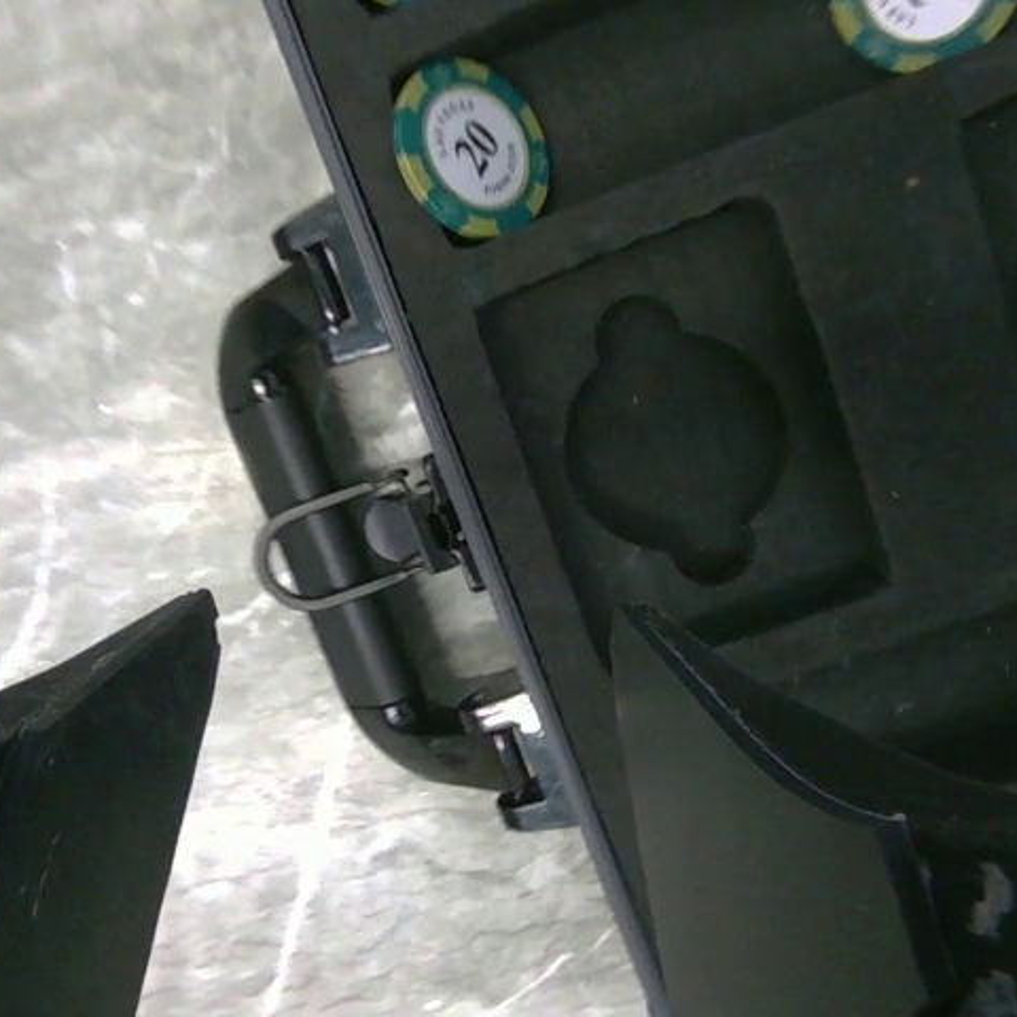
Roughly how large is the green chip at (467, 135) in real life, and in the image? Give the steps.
Actual size ≈ 3.9 cm
Edges: (448, 60), (492, 235)
Size in the image = √((492 − 448)² + (235 − 60)²) = 180 px
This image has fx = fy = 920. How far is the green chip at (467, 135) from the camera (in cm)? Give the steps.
Distance from the camera = focal length × actual size ÷ size in the image = 920 × 3.9 ÷ 180 = 19.9 cm
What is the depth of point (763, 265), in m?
0.20
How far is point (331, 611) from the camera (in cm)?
24.7
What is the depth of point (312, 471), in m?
0.24
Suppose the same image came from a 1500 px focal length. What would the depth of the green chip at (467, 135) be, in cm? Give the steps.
Distance from the camera = focal length × actual size ÷ size in the image = 1500 × 3.9 ÷ 180 = 32.5 cm
